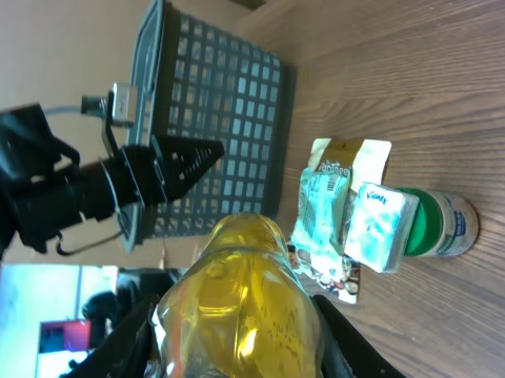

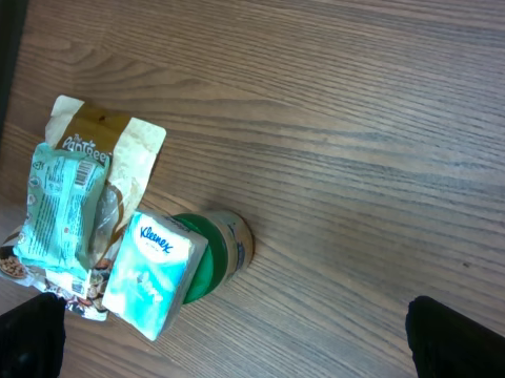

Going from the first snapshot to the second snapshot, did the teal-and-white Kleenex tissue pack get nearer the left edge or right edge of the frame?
left edge

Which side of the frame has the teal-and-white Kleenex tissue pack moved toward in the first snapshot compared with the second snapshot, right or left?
right

